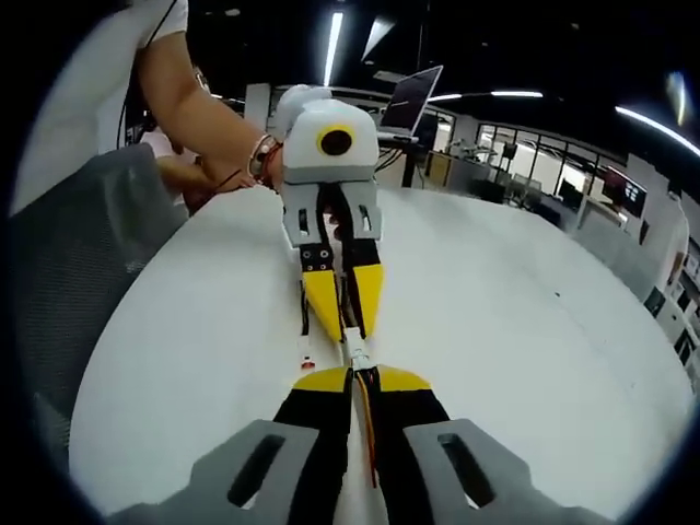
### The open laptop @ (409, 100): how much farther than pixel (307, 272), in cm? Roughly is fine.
41

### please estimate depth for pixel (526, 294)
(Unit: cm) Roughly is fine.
26

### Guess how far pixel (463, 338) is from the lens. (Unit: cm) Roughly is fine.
19

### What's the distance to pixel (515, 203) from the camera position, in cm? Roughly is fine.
395

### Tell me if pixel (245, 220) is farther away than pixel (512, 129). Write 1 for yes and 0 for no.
0

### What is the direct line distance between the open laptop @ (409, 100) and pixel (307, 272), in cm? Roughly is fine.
69

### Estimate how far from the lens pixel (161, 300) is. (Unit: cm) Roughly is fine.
17

